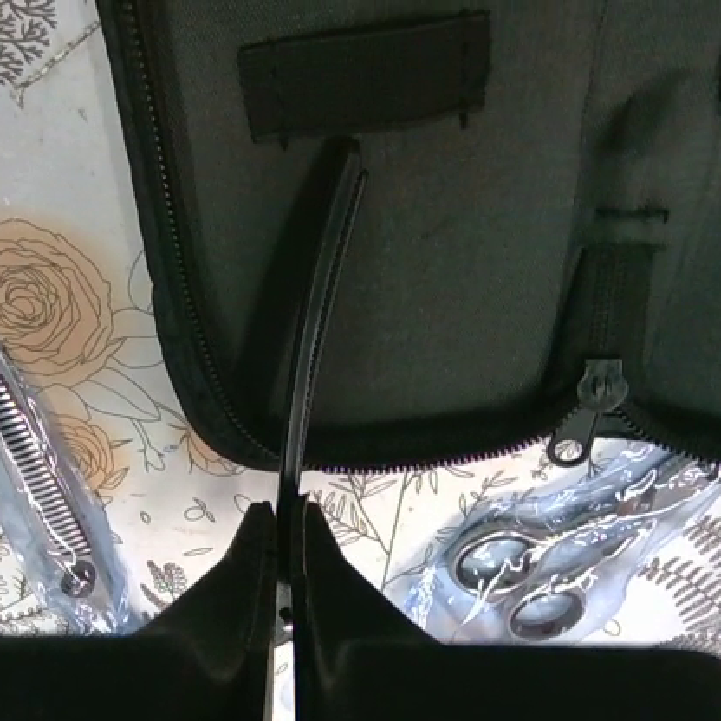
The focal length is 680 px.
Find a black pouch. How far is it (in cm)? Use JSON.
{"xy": [598, 246], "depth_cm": 13.9}
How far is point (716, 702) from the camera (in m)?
0.032
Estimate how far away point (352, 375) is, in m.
0.156
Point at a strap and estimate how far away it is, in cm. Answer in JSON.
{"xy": [345, 82], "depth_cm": 12.0}
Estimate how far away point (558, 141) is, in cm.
12.9
